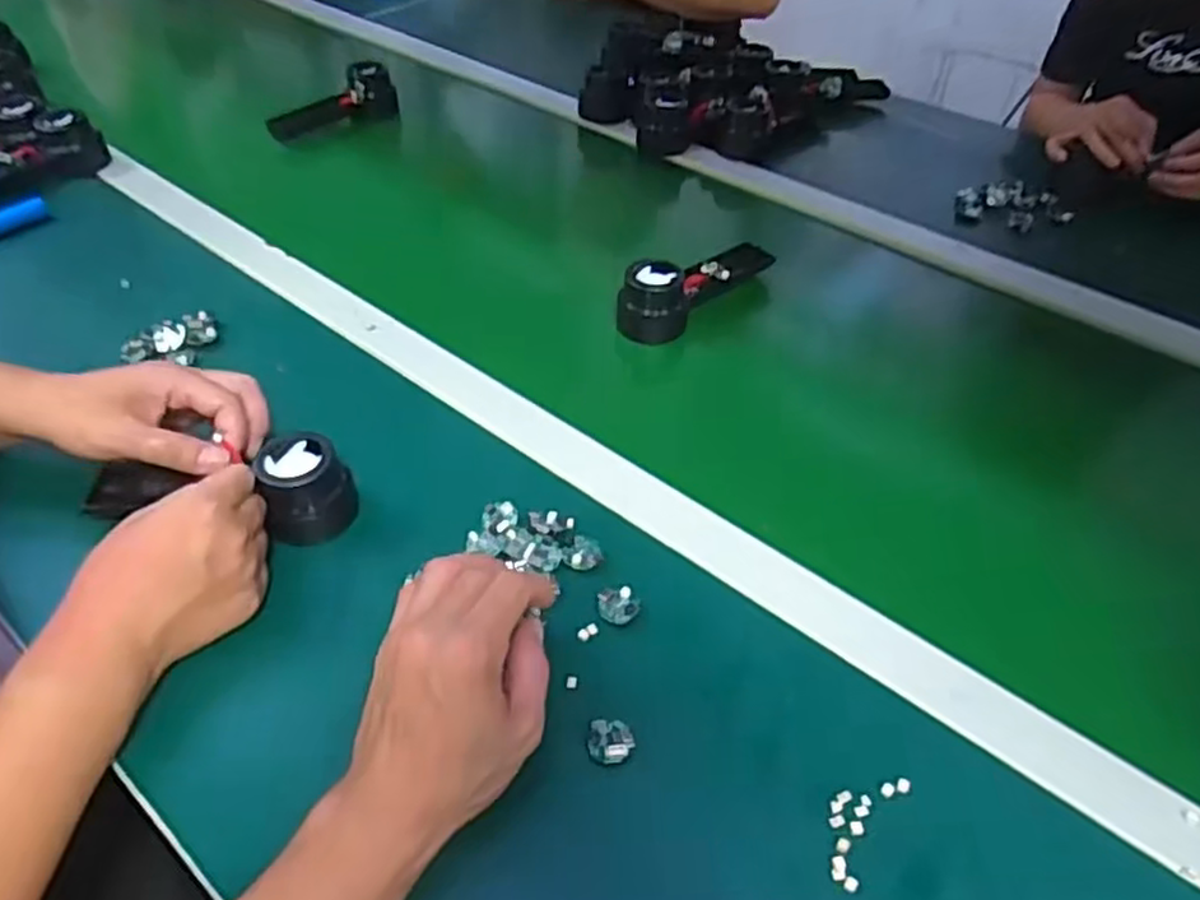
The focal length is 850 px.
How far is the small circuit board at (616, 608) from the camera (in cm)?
50.5
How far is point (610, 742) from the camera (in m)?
0.441
